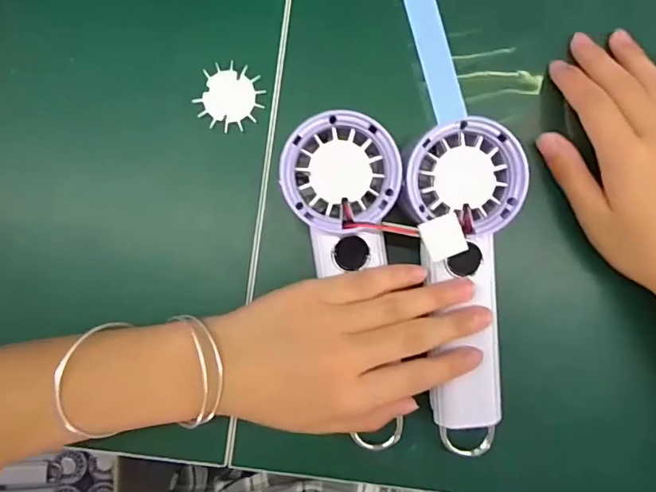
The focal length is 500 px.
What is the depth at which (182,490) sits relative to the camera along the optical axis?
1.582 ft

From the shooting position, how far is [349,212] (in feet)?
0.872

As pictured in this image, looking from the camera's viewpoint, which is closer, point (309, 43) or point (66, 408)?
point (66, 408)

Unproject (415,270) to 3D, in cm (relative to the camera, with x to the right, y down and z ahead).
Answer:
(4.8, 1.3, 27.3)

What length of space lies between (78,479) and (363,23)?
0.898 m

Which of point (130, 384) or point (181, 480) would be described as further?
point (181, 480)

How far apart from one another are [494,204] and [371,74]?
15.2 centimetres

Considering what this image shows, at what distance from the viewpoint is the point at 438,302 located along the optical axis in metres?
0.268

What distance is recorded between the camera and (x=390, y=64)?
366 millimetres

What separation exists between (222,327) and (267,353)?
0.101ft

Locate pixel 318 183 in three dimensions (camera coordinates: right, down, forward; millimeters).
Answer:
(-5, -33, 263)

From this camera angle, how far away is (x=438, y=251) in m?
0.256

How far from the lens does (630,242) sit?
11.18 inches

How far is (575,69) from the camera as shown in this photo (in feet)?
1.011

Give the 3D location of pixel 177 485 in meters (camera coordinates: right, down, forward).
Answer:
(-0.148, 0.234, 0.485)

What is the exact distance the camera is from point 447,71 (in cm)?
31.8

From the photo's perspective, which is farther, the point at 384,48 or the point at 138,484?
the point at 138,484

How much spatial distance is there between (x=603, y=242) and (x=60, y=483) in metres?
0.941

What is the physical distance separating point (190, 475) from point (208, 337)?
0.932 feet

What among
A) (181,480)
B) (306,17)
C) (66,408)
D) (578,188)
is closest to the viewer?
(66,408)

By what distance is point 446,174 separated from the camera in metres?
0.264

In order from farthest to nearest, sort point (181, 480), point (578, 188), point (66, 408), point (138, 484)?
point (138, 484), point (181, 480), point (578, 188), point (66, 408)

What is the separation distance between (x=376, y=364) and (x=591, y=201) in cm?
16.2
